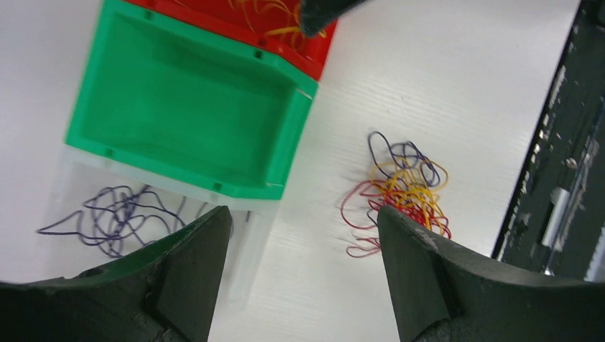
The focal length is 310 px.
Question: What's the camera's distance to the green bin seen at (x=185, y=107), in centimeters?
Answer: I'd estimate 31.9 centimeters.

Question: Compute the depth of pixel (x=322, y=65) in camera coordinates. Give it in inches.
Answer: I'd estimate 11.5 inches.

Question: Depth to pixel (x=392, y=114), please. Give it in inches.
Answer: Pixel (x=392, y=114) sits about 13.3 inches away.

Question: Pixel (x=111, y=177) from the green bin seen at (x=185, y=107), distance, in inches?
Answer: roughly 3.8 inches

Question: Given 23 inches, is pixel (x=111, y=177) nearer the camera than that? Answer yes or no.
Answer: Yes

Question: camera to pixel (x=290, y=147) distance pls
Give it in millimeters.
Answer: I'd estimate 299 millimeters.

